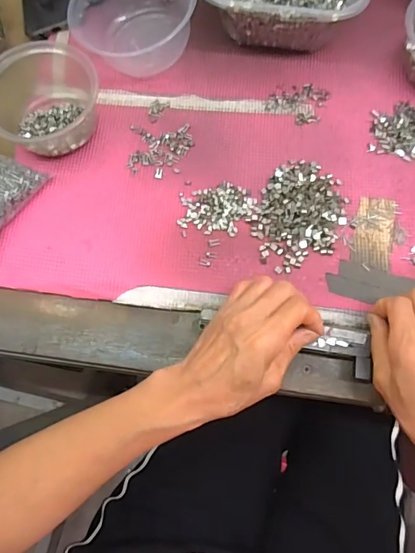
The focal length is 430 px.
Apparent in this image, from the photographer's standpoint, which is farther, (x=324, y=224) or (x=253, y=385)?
(x=324, y=224)

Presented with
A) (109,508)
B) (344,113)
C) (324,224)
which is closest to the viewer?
(324,224)

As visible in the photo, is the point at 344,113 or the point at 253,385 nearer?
the point at 253,385

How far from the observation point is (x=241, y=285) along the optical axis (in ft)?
1.198

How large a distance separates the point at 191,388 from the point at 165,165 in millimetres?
235

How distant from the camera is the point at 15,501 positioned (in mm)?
302

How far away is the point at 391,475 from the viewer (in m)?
0.497

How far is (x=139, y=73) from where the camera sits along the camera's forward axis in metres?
0.467

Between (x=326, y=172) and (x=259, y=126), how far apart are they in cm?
8.8

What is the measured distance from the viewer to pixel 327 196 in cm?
41.7

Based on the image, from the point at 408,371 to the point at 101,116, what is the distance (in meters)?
0.388

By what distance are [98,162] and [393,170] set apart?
1.002 feet

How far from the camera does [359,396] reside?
1.278ft

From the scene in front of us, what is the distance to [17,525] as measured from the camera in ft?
0.994

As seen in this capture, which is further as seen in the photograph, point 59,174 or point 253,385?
point 59,174

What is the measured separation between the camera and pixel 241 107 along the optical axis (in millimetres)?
461

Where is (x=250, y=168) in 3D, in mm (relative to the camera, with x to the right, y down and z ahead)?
(45, -113, 442)

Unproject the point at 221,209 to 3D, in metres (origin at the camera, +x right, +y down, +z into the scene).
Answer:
(0.014, -0.067, 0.425)

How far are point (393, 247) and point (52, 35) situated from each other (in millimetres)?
454

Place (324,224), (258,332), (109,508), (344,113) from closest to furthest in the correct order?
(258,332) < (324,224) < (344,113) < (109,508)

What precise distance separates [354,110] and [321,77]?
55 millimetres

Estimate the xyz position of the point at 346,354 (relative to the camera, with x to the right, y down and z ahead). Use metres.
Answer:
(0.120, 0.067, 0.369)

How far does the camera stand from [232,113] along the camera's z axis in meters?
0.457
